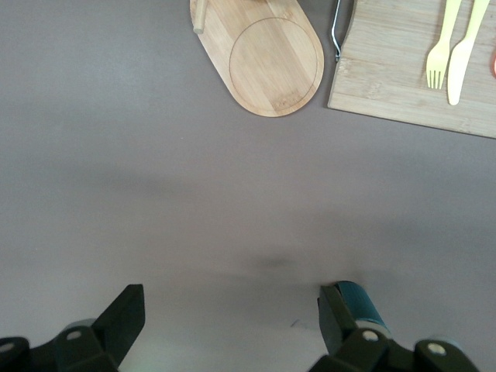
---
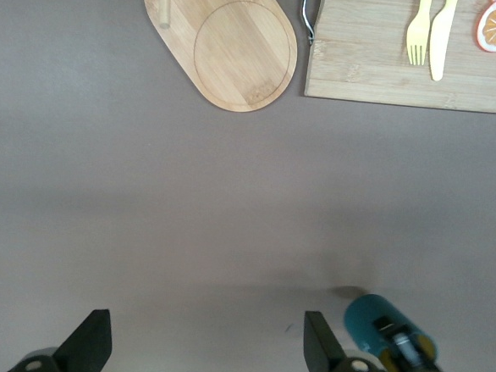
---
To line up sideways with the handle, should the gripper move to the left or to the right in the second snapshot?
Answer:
left
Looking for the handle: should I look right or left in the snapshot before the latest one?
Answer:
right
